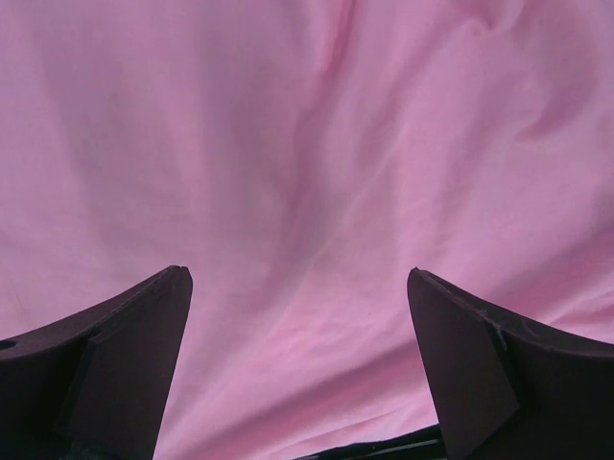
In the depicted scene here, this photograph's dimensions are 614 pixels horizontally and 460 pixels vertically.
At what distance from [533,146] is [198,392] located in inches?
9.22

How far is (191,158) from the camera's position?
0.583 feet

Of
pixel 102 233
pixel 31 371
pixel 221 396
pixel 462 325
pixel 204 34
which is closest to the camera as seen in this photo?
pixel 31 371

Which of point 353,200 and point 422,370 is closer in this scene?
point 353,200

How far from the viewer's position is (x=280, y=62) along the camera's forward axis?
168 millimetres

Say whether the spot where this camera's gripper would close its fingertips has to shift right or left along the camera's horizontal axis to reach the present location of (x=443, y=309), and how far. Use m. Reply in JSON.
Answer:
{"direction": "right", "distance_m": 0.044}

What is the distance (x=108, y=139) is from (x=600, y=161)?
0.25 m

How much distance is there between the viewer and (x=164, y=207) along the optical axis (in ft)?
0.60

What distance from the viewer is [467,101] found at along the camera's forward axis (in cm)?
18.0

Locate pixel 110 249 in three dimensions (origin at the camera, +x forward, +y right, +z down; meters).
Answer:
(0.188, -0.099, 0.009)

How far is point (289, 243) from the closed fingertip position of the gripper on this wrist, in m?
0.05

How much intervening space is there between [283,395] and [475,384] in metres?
0.16

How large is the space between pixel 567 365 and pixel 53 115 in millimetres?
202

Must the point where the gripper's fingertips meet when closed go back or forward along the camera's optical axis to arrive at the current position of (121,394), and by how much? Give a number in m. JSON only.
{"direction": "back", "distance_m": 0.057}

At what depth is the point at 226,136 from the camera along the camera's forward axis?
0.578 feet

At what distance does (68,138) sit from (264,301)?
0.12 m

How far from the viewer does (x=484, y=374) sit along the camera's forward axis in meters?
0.09

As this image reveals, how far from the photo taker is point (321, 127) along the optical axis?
179 millimetres

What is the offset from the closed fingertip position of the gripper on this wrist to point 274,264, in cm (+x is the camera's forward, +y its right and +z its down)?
(5.0, -1.4, -0.1)

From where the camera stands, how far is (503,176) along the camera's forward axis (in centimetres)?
20.0

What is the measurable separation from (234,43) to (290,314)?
141 millimetres

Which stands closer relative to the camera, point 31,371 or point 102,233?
point 31,371

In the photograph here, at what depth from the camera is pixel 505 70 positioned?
177 millimetres

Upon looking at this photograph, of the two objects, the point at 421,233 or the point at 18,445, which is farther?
the point at 421,233

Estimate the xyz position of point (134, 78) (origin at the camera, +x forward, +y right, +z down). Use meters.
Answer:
(0.164, -0.076, -0.068)

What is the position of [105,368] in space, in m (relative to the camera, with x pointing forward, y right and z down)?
(0.085, -0.046, 0.031)

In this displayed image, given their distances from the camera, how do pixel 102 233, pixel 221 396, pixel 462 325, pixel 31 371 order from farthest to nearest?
pixel 221 396 → pixel 102 233 → pixel 462 325 → pixel 31 371
